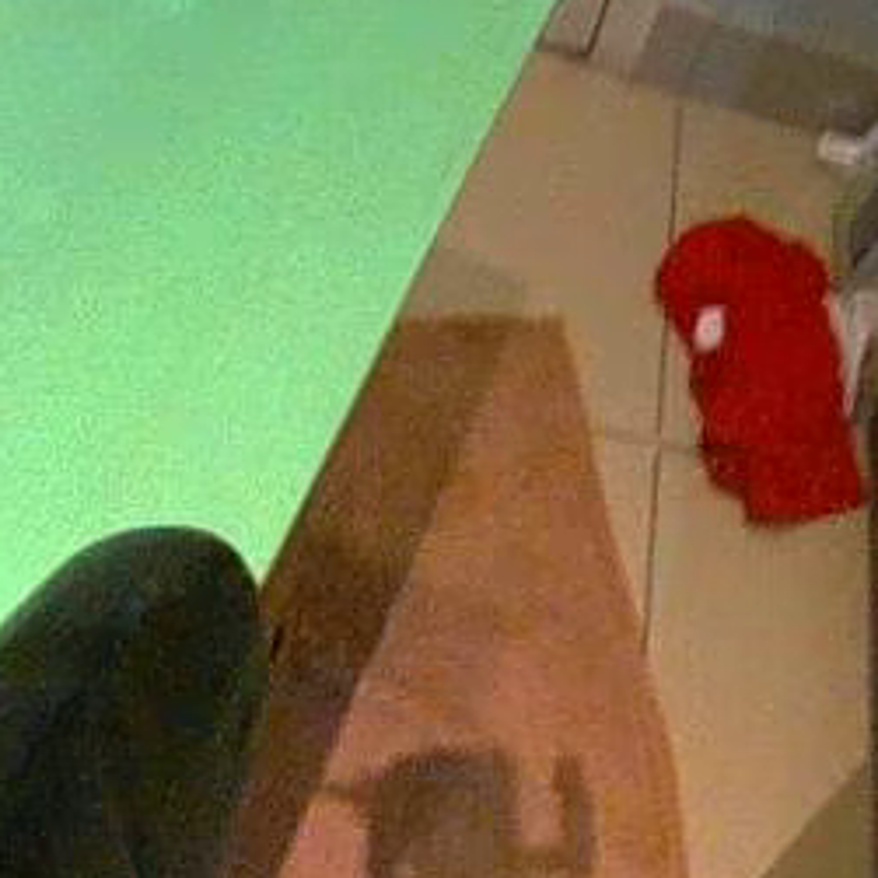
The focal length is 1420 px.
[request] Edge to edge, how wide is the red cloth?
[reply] 112 millimetres
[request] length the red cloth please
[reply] 244 millimetres
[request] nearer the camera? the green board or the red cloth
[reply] the green board
